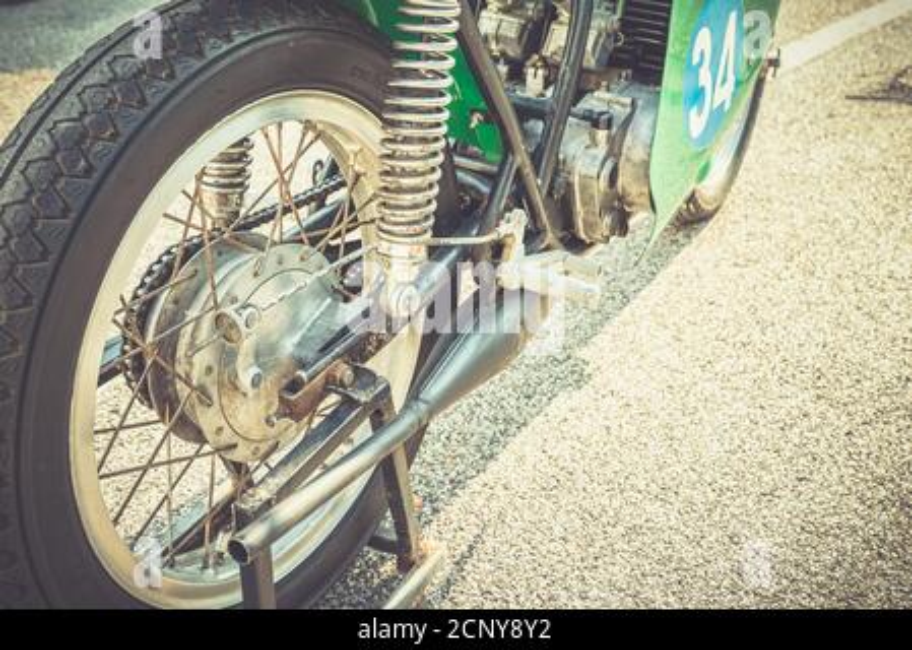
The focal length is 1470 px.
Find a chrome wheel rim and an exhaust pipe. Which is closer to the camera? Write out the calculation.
Chrome wheel rim: at (86, 403), depth ≈ 127.3 cm
Exhaust pipe: at (419, 409), depth ≈ 148.4 cm
Comparison: 127.3 < 148.4
Answer: chrome wheel rim
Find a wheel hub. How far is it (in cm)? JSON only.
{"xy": [240, 342], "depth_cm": 139.0}
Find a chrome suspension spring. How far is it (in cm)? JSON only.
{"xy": [226, 183], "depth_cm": 150.4}
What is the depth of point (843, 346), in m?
2.058
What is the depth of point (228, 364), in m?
1.402
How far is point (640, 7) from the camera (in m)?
1.893
